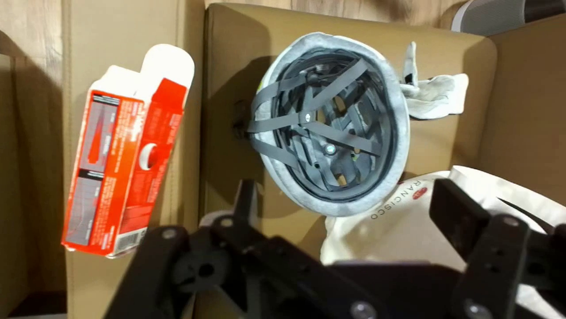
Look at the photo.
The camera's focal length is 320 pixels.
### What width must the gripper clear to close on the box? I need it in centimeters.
7.2cm.

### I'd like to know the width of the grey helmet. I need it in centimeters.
21.8cm.

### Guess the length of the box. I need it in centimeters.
18.0cm.

